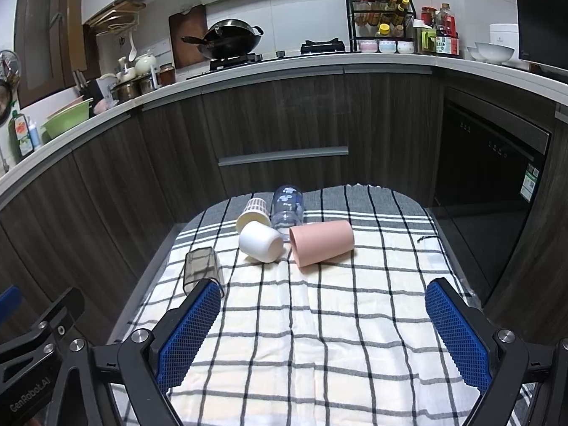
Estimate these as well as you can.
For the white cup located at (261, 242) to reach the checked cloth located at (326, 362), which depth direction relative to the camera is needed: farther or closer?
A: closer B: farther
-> A: closer
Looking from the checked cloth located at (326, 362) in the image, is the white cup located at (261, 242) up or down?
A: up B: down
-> A: up
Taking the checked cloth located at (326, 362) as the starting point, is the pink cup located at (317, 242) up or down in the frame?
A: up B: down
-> A: up
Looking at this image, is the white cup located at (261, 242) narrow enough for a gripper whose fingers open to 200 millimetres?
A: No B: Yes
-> B: Yes
